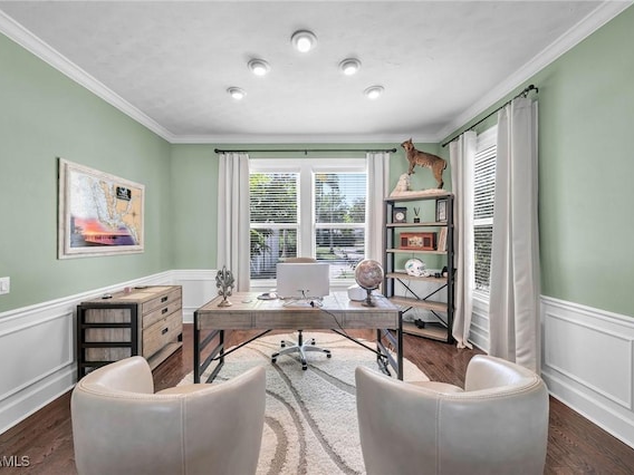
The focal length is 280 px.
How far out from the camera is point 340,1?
69.2 inches

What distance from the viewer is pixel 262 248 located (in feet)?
13.9

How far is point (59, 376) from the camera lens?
88.1 inches

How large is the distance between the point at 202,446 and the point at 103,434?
31cm

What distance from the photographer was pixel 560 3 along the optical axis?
6.03 ft

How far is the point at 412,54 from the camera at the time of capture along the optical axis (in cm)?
229

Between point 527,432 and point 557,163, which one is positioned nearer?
point 527,432

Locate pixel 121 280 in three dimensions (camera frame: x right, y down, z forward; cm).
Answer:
(-211, 46, 298)

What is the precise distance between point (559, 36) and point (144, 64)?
3.26 m

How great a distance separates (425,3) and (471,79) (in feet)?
3.97

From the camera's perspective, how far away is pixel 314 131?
391 centimetres

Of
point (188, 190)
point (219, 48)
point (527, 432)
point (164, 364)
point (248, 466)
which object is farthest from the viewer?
point (188, 190)

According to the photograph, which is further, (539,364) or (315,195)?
(315,195)

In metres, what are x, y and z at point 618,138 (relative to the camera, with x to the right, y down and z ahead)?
(1.89, -0.62, 1.82)

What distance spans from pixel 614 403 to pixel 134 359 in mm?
2878

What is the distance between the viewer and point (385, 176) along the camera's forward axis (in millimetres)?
4045

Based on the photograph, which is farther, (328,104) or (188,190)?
(188,190)

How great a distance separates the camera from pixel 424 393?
0.96m

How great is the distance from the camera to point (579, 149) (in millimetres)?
2076

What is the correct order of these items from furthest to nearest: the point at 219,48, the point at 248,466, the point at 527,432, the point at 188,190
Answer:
the point at 188,190 → the point at 219,48 → the point at 248,466 → the point at 527,432

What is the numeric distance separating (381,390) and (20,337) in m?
2.48

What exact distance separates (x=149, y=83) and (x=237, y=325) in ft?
7.97

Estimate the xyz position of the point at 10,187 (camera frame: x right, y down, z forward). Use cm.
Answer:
(-210, -34, 188)
